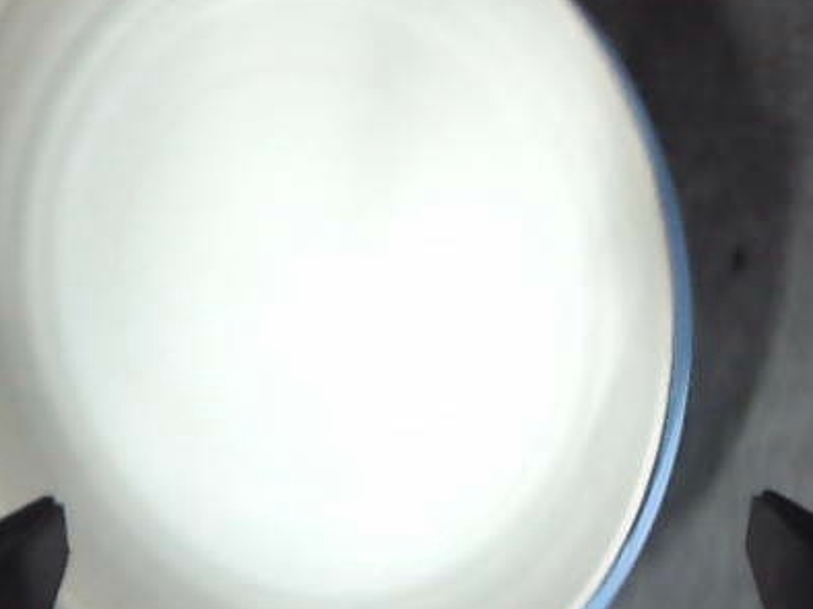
The white plate @ (x=300, y=273): still ahead of the fingertips after they advance 20 cm in the direction they face? (yes/no) no
What lateral offset separates the white plate @ (x=300, y=273) from the gripper's fingertips? left: 2.9 cm
